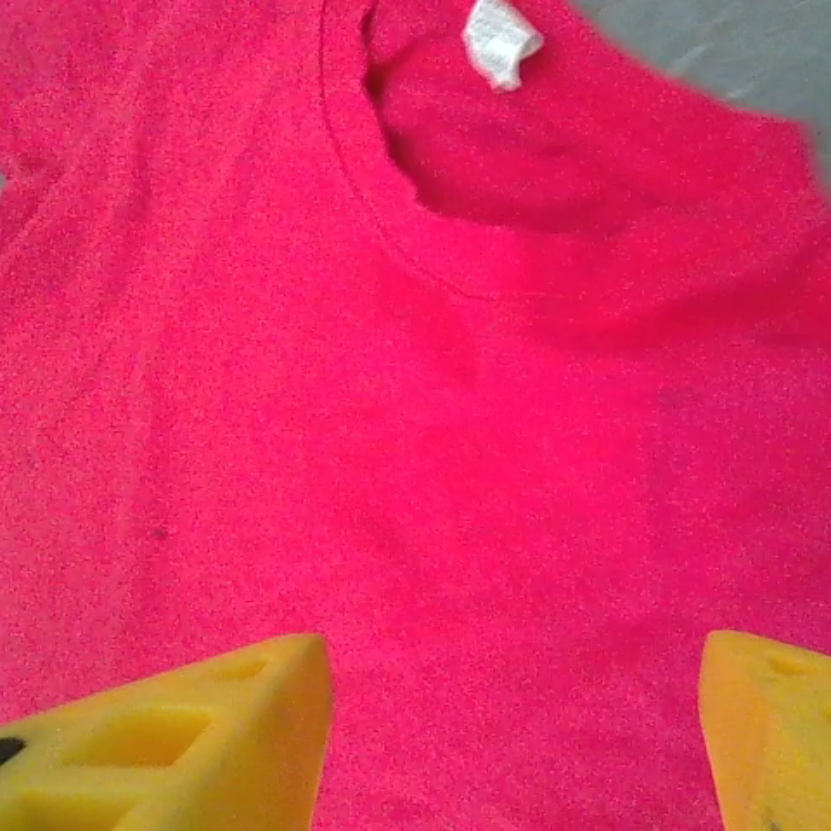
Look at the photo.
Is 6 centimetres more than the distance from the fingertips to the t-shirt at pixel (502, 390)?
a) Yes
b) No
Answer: b)
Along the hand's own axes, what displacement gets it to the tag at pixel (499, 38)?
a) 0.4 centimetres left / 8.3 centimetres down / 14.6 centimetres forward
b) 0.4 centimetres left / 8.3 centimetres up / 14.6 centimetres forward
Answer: b)
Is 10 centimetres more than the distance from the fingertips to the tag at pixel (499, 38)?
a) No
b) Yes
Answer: a)
